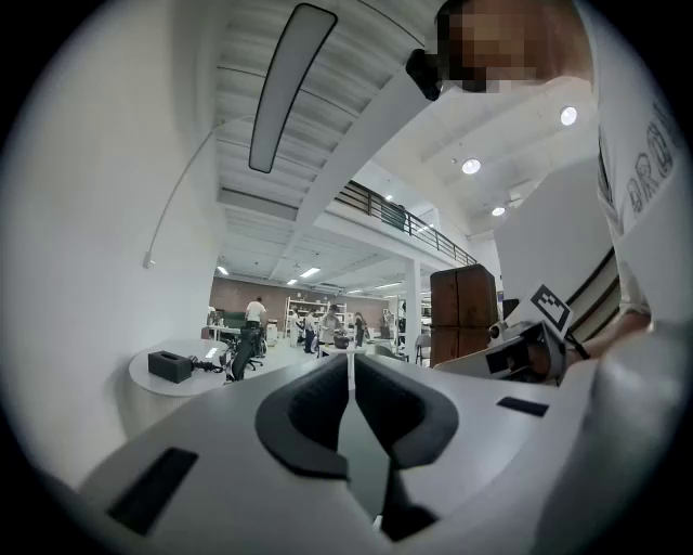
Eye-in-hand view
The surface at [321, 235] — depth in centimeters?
254
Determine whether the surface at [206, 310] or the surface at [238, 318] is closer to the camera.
surface at [206, 310]
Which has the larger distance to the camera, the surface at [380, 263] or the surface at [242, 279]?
surface at [242, 279]
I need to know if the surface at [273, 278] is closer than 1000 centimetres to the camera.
Yes.
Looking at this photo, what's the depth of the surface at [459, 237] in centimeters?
614
